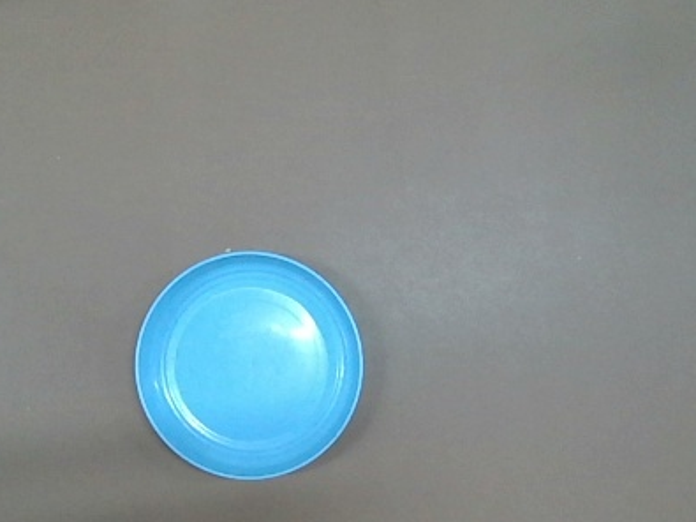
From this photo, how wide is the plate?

Approx. 197 mm.

